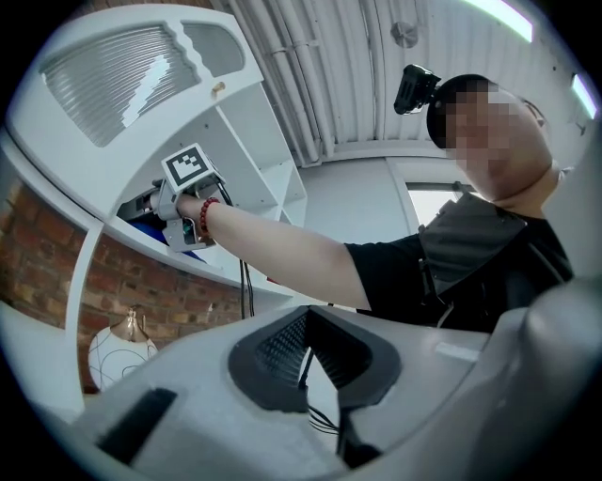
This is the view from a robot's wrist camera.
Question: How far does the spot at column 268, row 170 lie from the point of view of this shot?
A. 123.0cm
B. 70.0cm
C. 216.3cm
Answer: B.

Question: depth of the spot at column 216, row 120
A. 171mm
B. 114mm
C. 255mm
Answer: C.

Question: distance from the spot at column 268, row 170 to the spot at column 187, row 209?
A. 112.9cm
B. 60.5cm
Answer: B.

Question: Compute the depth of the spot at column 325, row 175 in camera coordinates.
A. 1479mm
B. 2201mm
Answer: A.

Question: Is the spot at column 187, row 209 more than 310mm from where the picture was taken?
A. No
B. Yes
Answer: A.

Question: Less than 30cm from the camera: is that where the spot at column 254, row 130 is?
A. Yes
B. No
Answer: B.

